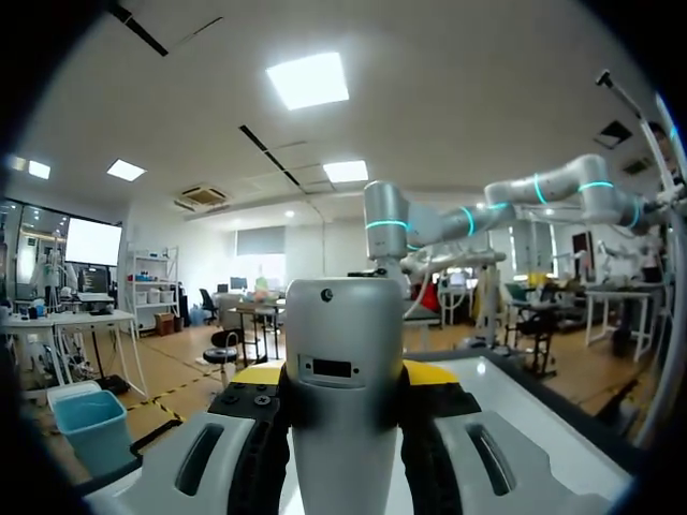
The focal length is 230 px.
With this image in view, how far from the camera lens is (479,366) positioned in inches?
19.77

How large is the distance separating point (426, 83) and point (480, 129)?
0.984 meters

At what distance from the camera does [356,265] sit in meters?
5.046

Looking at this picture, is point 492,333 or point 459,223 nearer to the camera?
point 459,223

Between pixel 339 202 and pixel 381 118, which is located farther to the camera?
pixel 339 202

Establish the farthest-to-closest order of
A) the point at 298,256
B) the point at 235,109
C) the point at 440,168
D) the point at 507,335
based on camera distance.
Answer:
the point at 298,256 → the point at 440,168 → the point at 507,335 → the point at 235,109

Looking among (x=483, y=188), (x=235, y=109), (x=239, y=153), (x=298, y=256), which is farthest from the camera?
(x=298, y=256)

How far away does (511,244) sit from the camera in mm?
4603

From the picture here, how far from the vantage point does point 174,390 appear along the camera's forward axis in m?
1.389

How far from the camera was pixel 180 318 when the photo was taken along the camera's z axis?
351.6 cm

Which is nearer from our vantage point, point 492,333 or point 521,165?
point 492,333

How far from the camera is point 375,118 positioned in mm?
2009

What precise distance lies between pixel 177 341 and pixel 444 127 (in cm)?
485.3

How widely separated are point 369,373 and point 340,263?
196.88 inches

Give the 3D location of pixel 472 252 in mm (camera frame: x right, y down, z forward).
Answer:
(1088, -110, 1789)

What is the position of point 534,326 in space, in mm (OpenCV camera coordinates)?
(1964, 653, 1755)

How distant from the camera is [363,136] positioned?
235.7 cm

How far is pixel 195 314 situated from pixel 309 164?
160.38 inches

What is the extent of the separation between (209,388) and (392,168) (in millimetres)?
3608

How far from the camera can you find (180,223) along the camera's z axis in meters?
4.168

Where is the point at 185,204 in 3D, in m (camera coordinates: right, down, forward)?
(-3.298, -1.228, 3.598)

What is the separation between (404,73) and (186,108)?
2.036 meters

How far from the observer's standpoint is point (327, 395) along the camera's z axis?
7.3 centimetres
